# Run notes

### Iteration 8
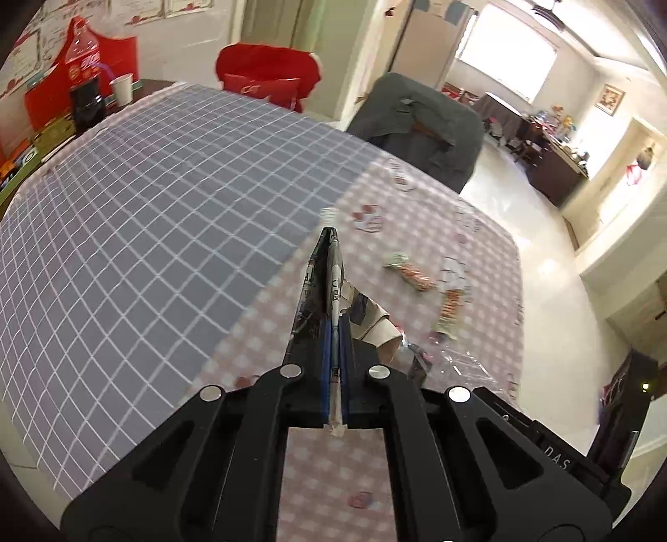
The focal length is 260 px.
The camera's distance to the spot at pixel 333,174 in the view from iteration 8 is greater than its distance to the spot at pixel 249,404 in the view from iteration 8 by 362 millimetres.
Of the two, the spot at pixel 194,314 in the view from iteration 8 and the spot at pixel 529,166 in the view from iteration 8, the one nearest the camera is the spot at pixel 194,314 in the view from iteration 8.

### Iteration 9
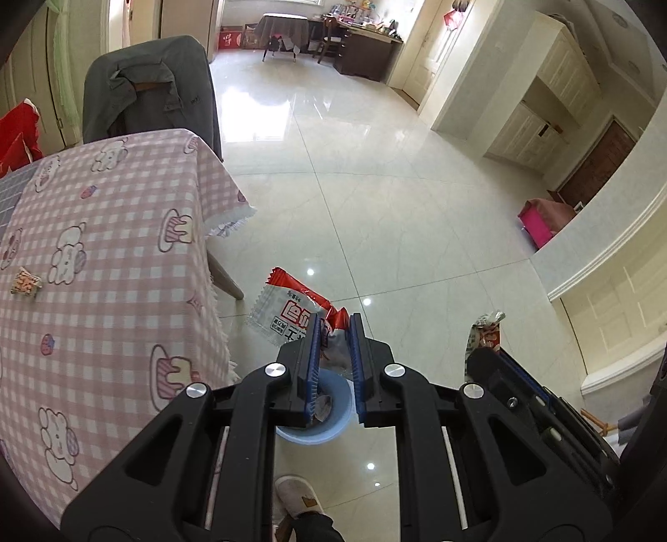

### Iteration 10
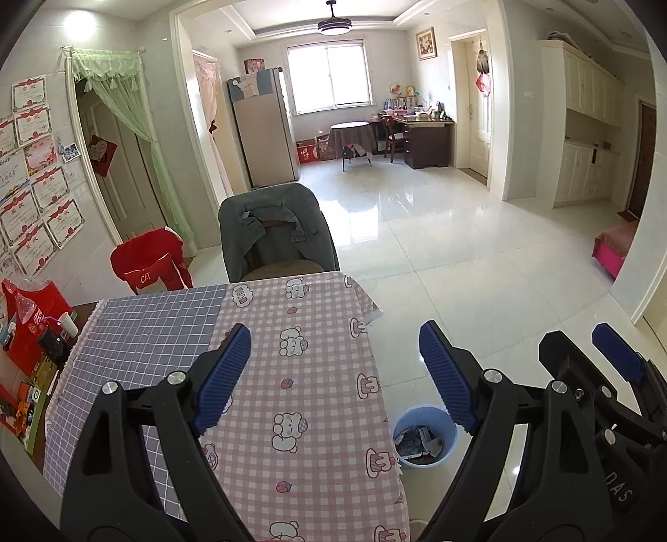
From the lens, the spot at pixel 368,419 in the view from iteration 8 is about 65 millimetres away.
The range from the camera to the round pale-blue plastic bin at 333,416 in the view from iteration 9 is 638 millimetres.
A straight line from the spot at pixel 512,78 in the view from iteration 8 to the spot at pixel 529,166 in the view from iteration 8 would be 1704 millimetres long.
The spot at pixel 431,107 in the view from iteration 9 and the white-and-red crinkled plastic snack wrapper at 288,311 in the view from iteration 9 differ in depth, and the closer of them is the white-and-red crinkled plastic snack wrapper at 288,311 in the view from iteration 9.
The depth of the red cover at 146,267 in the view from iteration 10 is 1024 millimetres.
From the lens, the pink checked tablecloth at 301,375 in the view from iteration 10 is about 470 millimetres away.
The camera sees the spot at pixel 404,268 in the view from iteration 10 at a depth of 1811 millimetres.
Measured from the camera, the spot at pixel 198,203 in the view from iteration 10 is 2163 millimetres away.
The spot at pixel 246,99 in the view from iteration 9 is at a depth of 1847 millimetres.
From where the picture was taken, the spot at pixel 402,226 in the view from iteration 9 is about 1387 millimetres away.
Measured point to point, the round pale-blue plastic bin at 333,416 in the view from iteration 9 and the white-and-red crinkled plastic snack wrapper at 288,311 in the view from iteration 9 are 660 millimetres apart.
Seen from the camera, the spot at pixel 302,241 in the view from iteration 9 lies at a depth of 1156 millimetres.
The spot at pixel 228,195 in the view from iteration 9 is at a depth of 449 millimetres.
